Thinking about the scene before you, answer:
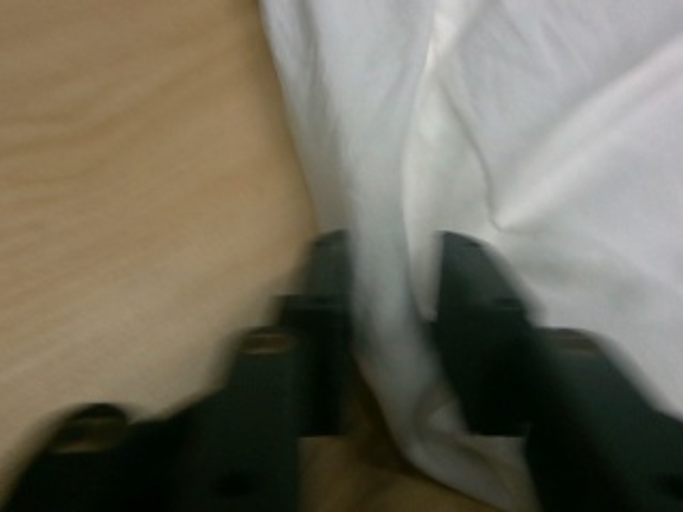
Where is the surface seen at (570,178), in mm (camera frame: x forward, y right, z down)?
(142, 71, -24)

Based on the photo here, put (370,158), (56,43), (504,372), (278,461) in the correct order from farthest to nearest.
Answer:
1. (56,43)
2. (370,158)
3. (504,372)
4. (278,461)

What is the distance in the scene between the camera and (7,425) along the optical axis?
111 mm

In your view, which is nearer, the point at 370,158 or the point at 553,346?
the point at 553,346

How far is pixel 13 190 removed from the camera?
0.138 metres

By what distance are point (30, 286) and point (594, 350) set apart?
0.135 m

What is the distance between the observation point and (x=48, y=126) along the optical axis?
0.488 feet

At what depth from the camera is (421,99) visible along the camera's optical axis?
0.452 ft

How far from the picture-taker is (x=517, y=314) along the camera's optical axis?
0.245 ft

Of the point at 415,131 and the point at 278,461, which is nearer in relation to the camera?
the point at 278,461

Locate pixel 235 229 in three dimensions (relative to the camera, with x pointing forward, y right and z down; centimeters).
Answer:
(13.8, -3.1, -0.8)

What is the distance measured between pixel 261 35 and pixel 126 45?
4.8cm

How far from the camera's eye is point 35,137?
147mm

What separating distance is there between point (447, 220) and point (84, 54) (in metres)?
0.141

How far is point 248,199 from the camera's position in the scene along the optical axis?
143 millimetres

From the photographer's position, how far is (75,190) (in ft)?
0.457
